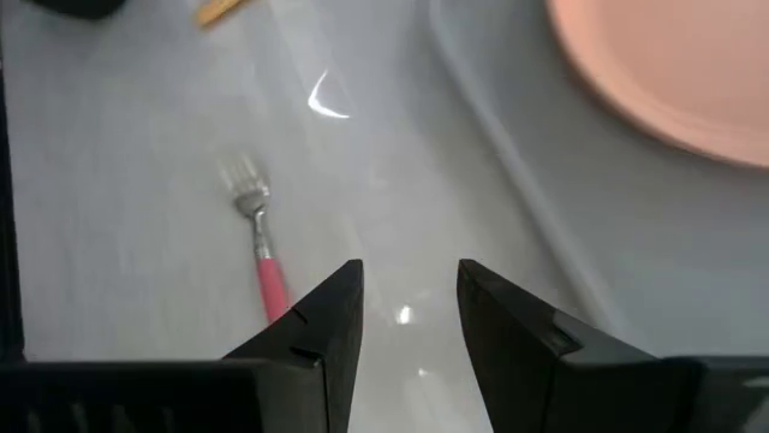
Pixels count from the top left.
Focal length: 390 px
fingertip distance (the fork at column 260, row 235) (cm) = 19.0
